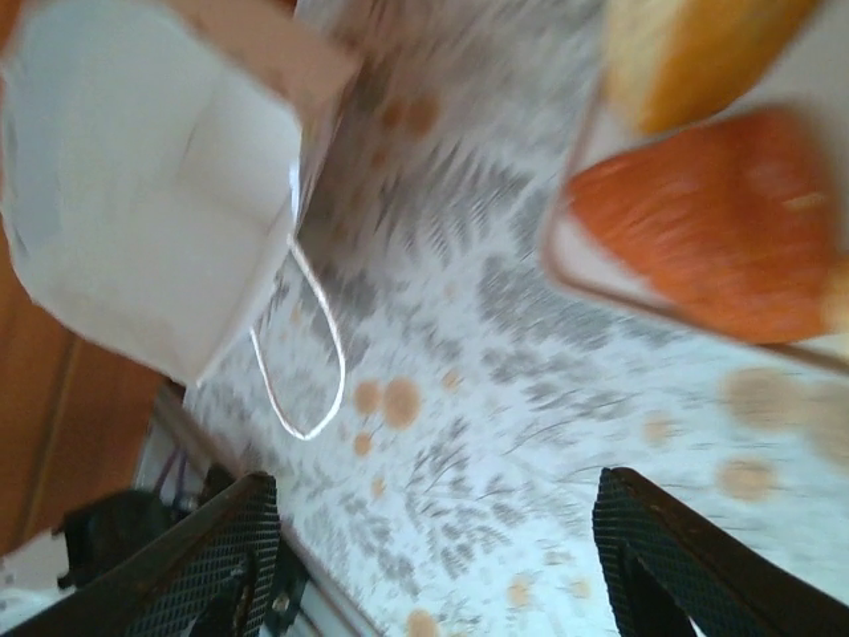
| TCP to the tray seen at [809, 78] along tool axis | 19.8 centimeters |
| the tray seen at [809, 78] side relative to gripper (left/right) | Right |
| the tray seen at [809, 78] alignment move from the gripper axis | Right by 17.9 centimeters; up by 6.6 centimeters |
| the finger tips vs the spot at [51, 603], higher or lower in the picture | Higher |
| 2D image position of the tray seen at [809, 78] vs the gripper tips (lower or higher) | Higher |
